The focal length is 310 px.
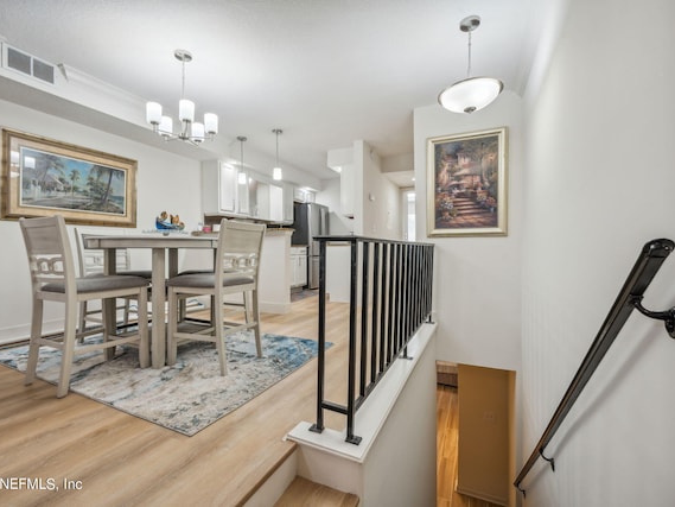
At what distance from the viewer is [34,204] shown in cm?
275

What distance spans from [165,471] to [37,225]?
4.87 feet

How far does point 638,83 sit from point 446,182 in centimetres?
236

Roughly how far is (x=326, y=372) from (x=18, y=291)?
2.93 meters

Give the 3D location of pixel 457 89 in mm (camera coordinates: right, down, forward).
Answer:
(815, -1120, 2107)

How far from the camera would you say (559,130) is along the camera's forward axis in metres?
1.69

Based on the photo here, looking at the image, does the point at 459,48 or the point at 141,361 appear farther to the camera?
the point at 459,48

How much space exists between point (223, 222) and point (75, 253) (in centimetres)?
255

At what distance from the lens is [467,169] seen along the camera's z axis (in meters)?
3.15

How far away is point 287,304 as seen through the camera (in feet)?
12.2

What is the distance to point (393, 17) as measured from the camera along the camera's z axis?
208cm

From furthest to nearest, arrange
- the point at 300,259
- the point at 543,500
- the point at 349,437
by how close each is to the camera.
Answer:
1. the point at 300,259
2. the point at 543,500
3. the point at 349,437

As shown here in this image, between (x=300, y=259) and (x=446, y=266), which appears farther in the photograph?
(x=300, y=259)

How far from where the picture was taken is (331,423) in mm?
1324

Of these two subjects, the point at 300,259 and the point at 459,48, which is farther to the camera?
the point at 300,259

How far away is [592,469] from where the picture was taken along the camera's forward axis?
1.13 m

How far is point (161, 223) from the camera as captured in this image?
8.10 ft

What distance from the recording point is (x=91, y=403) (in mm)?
1454

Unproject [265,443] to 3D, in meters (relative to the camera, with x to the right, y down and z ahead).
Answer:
(-0.28, 0.74, 1.18)

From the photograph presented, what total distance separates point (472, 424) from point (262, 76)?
464cm

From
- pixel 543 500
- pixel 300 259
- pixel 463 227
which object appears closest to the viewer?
pixel 543 500

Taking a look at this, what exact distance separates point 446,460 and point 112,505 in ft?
15.2

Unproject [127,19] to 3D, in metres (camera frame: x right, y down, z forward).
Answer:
(-1.42, -1.58, 2.03)
